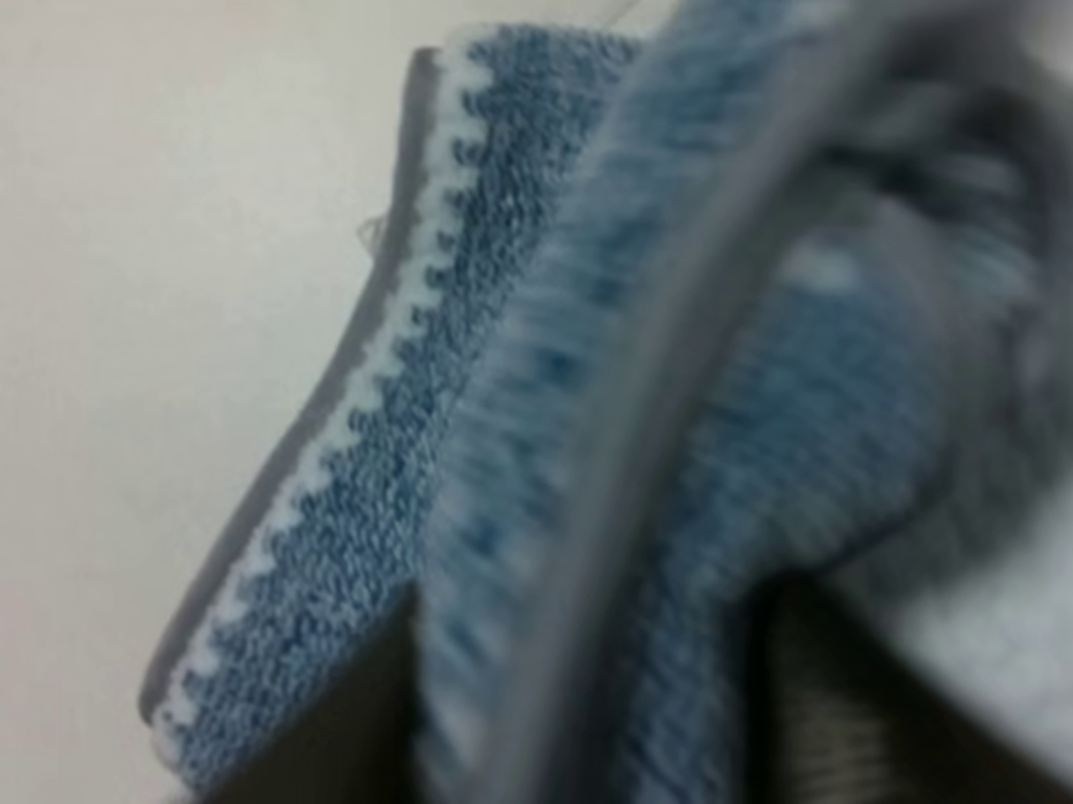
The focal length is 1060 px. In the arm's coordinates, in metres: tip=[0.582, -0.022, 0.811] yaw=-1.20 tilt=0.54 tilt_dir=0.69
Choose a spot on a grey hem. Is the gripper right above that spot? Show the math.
Grey hem: pixel (310, 435)
Spot straight below the gripper: (663, 601)
Offset right in the picture ≈ -0.058 m
Offset up in the picture ≈ 0.029 m
Picture right, in the arm's axes = (cos(yaw), sin(yaw)) = (cos(-1.20), sin(-1.20)) = (0.362, -0.932)
Picture up, in the arm's axes = (-sin(yaw), cos(yaw)) = (0.932, 0.362)
Move = offset right × picture right + offset up × picture up = -0.058 × (0.362, -0.932) + 0.029 × (0.932, 0.362) = (0.006, 0.065) m
Target = tip + move = (0.582, -0.022) + (0.006, 0.065) = (0.588, 0.043) m
Length of the move = √(0.006² + 0.065²) = 0.065 m
Lined up (within 0.02 m)? 0.065 ≥ 0.02, so no
